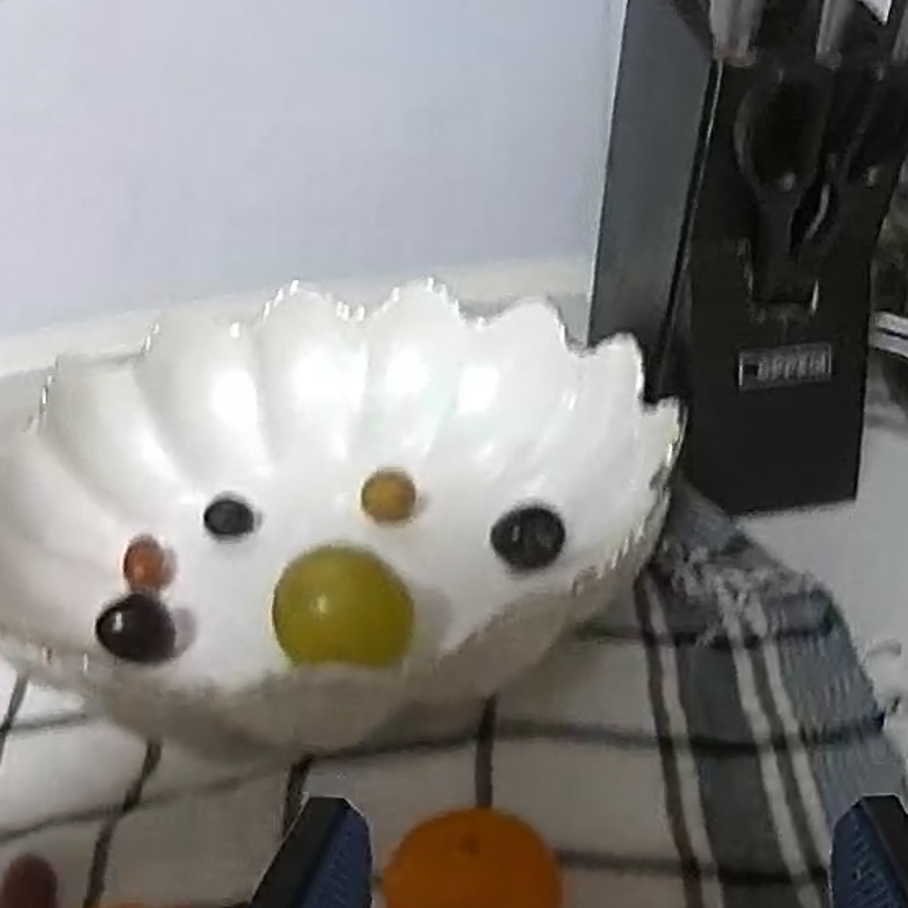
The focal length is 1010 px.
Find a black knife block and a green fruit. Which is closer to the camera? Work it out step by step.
Black knife block: at (772, 381), depth ≈ 40.8 cm
Green fruit: at (345, 608), depth ≈ 31.5 cm
Compare the depths: 31.5 < 40.8
Closer: green fruit
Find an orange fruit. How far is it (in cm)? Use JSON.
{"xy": [472, 884], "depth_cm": 24.2}
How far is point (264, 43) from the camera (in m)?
0.440
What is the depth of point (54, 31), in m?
0.400
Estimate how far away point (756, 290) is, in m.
0.390
